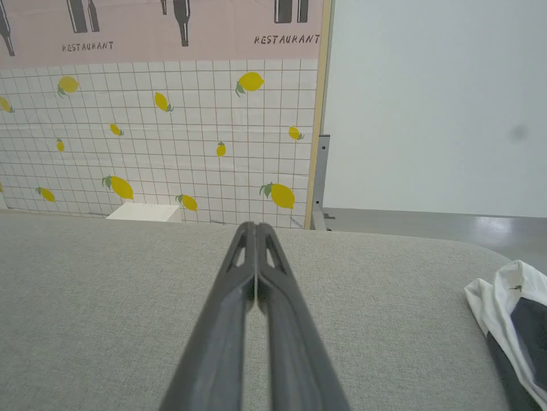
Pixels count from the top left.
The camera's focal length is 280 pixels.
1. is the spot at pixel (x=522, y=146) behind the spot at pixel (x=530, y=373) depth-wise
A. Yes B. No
A.
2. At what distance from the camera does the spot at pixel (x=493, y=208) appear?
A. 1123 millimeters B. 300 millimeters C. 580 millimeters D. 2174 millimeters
A.
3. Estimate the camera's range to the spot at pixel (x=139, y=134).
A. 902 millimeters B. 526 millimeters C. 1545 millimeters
A.
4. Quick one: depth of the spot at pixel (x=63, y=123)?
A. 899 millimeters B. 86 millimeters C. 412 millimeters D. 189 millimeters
A.
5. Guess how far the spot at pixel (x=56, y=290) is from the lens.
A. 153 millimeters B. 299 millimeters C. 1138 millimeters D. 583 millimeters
B.
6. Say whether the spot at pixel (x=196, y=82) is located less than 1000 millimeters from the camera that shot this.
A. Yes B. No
A.
